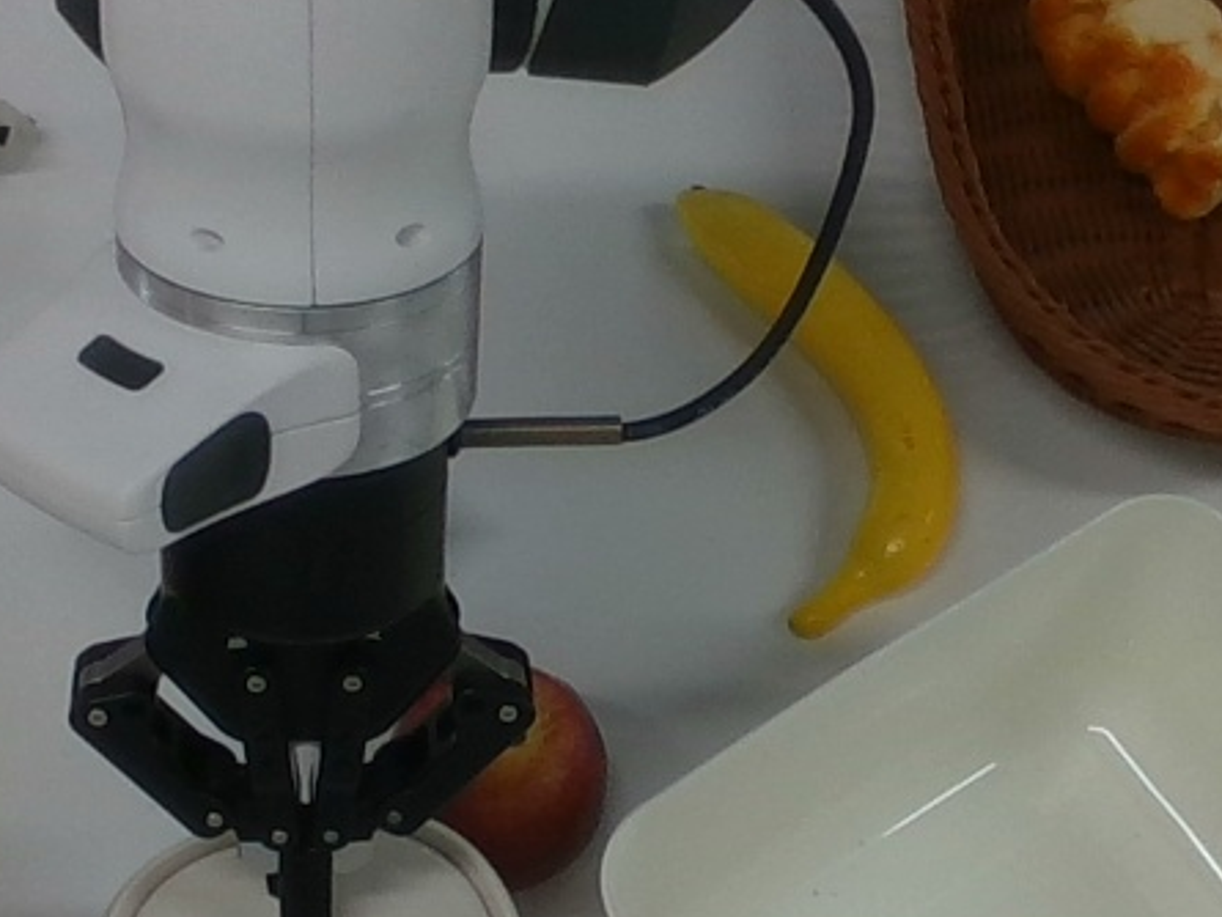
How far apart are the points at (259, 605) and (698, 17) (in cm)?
18.5
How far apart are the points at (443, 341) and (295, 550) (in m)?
0.065
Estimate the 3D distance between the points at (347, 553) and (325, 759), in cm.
8.4
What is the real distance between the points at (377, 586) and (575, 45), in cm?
14.7
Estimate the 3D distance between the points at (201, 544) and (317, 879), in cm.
13.2
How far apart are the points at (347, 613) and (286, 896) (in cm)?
12.3
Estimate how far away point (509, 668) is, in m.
0.671
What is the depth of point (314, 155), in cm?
52.8
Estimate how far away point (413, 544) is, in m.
0.612
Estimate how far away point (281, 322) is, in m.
0.550
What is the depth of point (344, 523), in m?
0.594
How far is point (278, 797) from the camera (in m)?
0.675
